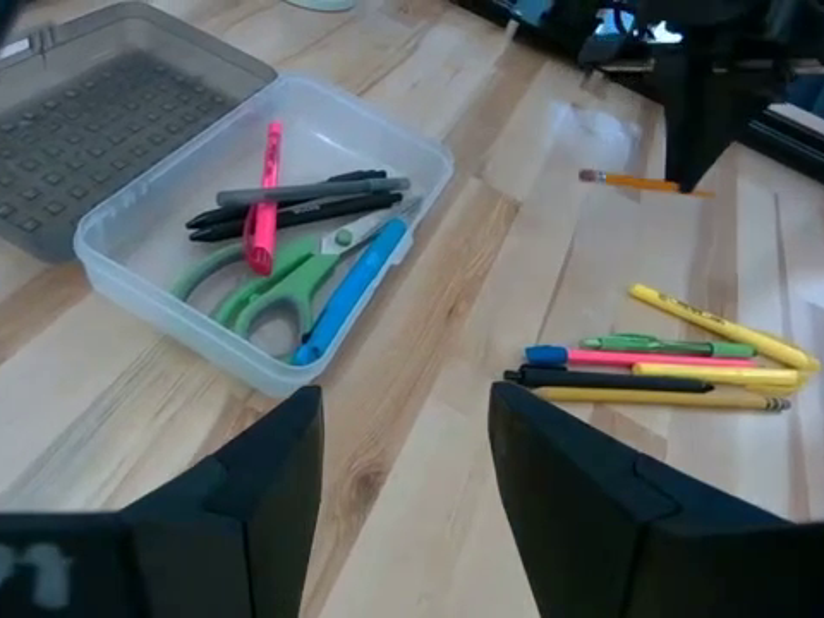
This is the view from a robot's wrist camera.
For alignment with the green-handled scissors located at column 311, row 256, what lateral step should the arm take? left: 4.0 cm
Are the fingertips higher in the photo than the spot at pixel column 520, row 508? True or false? true
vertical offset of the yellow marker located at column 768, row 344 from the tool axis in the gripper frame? down: 9.4 cm
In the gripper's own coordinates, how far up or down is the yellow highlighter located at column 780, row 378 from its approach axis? down: 10.8 cm
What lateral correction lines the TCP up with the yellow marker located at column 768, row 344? right: 27.0 cm
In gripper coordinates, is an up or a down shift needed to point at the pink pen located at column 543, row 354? down
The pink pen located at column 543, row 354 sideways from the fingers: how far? right: 9.4 cm
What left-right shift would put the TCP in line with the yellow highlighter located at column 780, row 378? right: 26.5 cm
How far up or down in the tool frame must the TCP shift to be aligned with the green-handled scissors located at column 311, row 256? down: 2.3 cm
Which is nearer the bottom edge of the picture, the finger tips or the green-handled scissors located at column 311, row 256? the finger tips
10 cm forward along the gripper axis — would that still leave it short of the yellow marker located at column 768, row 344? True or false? true
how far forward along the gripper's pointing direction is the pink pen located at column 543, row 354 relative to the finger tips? 20.0 cm
